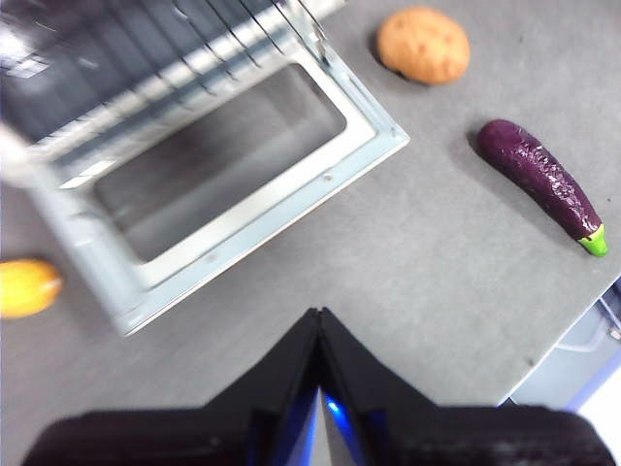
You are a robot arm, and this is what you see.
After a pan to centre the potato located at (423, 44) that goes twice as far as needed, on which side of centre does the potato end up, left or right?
left
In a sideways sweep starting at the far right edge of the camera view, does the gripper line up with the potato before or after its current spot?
before
